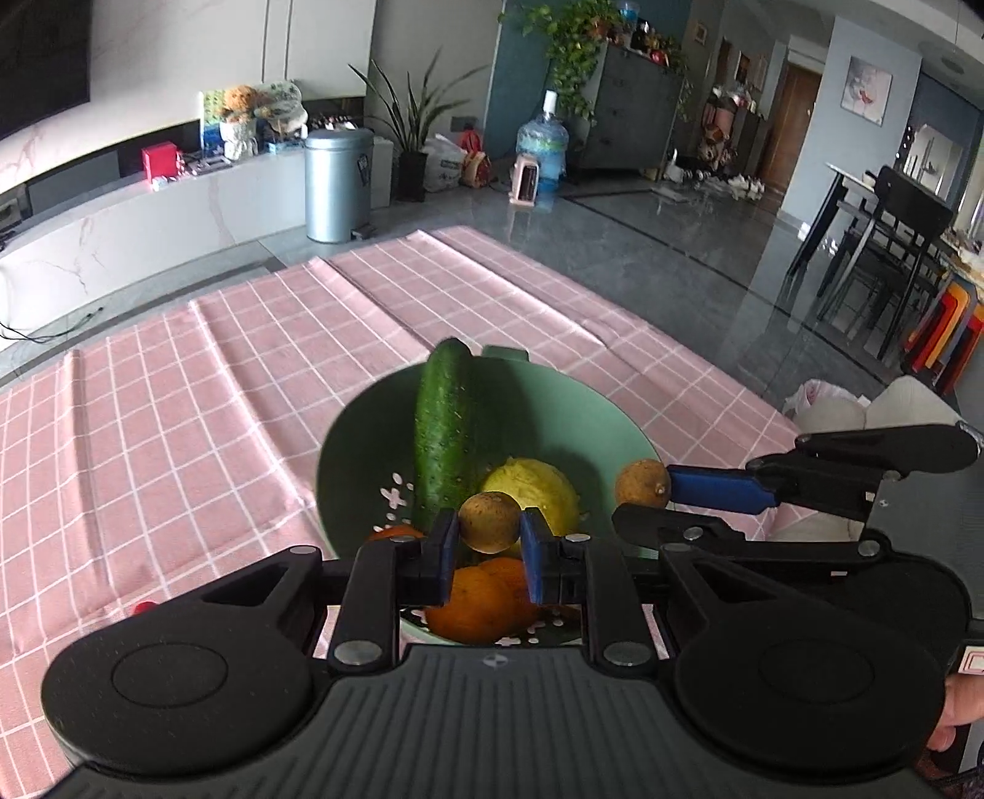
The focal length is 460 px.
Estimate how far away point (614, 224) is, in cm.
212.2
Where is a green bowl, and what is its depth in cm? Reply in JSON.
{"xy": [531, 412], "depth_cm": 32.2}
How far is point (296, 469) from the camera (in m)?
0.31
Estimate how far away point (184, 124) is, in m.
1.18
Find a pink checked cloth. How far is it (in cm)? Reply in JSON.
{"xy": [158, 459], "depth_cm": 29.1}
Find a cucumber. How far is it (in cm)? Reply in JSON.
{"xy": [442, 423], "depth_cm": 25.9}
